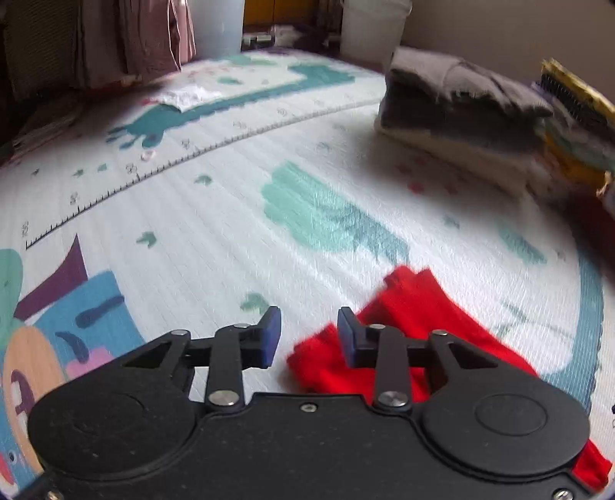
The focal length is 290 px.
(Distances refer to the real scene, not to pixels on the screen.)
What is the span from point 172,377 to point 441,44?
5.074ft

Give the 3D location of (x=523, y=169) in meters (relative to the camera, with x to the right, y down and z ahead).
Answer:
(0.370, -0.135, 0.378)

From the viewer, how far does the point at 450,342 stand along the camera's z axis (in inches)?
3.30

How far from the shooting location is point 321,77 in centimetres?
70.4

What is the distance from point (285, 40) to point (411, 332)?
4.297ft

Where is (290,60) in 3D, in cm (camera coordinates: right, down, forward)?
(-6.7, -66.6, 85.5)

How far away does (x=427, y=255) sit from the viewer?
29.2cm

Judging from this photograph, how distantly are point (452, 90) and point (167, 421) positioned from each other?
45.3 cm

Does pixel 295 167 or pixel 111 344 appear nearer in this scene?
pixel 111 344

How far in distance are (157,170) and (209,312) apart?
0.794 ft

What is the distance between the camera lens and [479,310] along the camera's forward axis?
9.77 inches

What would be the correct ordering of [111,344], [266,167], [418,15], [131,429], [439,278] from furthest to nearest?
[418,15] > [266,167] > [439,278] > [111,344] > [131,429]

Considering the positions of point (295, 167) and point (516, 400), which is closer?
point (516, 400)

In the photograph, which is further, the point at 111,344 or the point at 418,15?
the point at 418,15

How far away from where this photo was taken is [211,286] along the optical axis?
0.786 feet

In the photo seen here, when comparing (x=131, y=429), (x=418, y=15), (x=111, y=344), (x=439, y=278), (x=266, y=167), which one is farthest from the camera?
(x=418, y=15)

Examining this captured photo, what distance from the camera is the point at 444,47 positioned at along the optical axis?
100.9 centimetres

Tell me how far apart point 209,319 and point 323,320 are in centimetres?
9.4

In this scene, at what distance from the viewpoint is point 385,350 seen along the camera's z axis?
82mm

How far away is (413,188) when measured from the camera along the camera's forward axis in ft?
1.23

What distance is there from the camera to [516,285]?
27.3 centimetres

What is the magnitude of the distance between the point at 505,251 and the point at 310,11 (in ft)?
5.37

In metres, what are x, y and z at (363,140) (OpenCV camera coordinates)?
(0.090, -0.179, 0.449)
